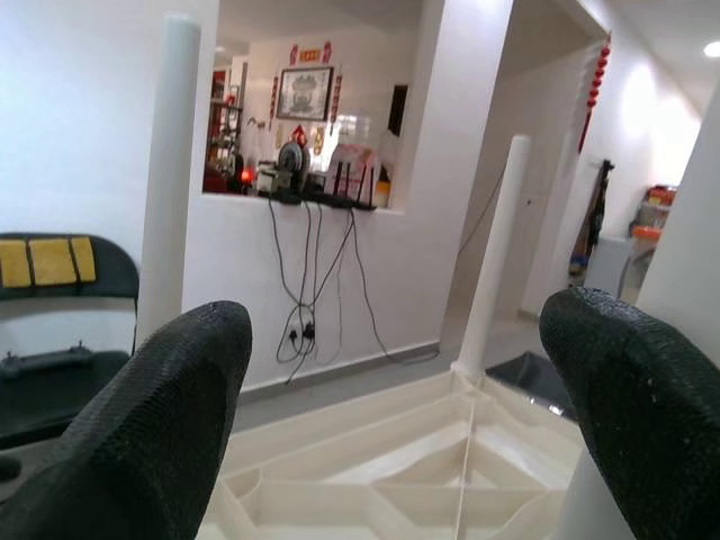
is the camera less than 2200mm away from point (x=78, y=250)
Options: No | Yes
Yes

farther from camera: point (x=125, y=385) or point (x=443, y=438)?
Options: point (x=125, y=385) | point (x=443, y=438)
point (x=443, y=438)

Tell me the distance from the camera to point (x=658, y=450).
Options: 118mm | 65mm
65mm

Give the depth of point (x=617, y=381) relative to the camera.
Options: 34mm | 50mm | 74mm
74mm

Q: distance between point (x=443, y=438) and point (x=617, y=381)?
Options: 358mm | 512mm
512mm

Does point (x=416, y=487) lie beyond 220mm of the camera?
Options: Yes | No
Yes

Depth reading at point (x=646, y=325)?
Options: 50mm | 74mm
74mm

